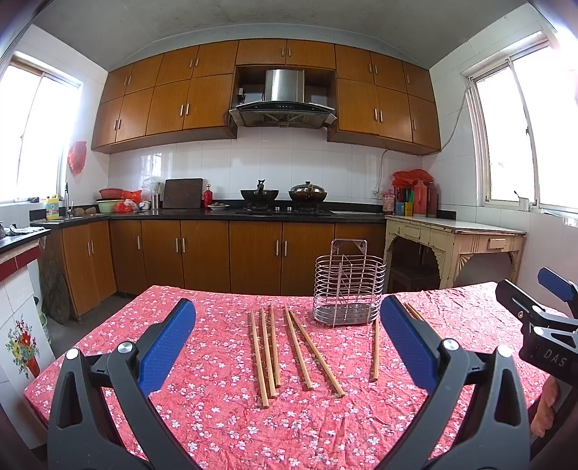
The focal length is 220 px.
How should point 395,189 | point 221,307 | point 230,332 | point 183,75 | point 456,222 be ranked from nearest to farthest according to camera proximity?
point 230,332 < point 221,307 < point 456,222 < point 183,75 < point 395,189

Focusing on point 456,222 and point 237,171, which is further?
point 237,171

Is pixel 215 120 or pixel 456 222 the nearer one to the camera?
pixel 456 222

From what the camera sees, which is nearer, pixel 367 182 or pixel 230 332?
pixel 230 332

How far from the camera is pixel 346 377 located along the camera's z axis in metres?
0.260

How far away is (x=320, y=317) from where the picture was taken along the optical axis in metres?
0.420

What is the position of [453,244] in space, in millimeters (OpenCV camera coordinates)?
(705, 39, 765)

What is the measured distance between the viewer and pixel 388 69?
151.1cm

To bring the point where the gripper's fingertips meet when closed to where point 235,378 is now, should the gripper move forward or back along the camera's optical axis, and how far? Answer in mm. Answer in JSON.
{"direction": "forward", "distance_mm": 123}

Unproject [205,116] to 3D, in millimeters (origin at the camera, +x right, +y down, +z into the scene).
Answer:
(-665, -945, 1519)

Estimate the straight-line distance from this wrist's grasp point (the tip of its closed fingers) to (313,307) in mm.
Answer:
358

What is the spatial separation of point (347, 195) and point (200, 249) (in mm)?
1375

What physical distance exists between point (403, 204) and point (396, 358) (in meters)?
1.880

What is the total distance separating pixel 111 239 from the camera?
1431mm

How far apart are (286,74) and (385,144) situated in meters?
1.090

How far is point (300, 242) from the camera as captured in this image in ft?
4.965

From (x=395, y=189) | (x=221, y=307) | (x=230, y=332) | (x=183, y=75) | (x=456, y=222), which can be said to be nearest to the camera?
(x=230, y=332)

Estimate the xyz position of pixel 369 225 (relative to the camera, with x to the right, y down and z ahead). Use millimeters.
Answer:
(577, -69, 1521)

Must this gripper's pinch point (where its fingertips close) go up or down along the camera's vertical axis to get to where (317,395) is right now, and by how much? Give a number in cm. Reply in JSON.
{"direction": "down", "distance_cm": 16.9}

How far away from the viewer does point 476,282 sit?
124.1 centimetres

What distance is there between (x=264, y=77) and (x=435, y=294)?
83.06 inches

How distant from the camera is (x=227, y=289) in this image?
5.062ft

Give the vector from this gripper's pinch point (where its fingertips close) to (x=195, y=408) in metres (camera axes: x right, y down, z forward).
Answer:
(-0.109, 0.169, 0.056)

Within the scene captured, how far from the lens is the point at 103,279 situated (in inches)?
52.25

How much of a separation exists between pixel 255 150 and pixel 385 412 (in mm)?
2044

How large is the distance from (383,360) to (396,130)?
188.6 cm

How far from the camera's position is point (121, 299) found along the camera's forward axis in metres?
1.421
